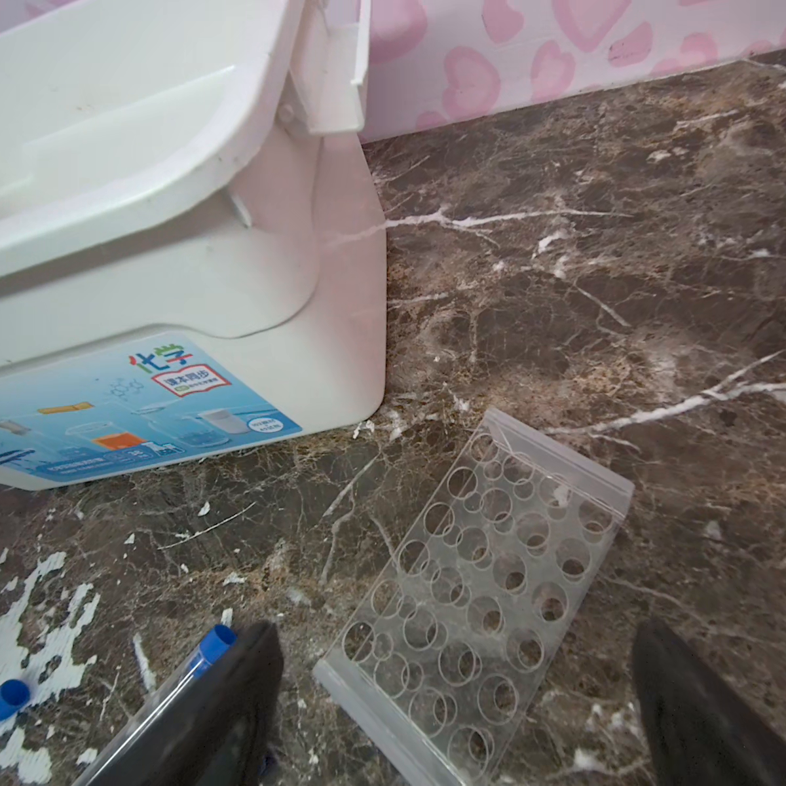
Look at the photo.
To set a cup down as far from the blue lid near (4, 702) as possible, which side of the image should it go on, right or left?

right

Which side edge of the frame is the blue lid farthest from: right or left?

right

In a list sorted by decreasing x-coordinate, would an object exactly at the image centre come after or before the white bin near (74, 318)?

before

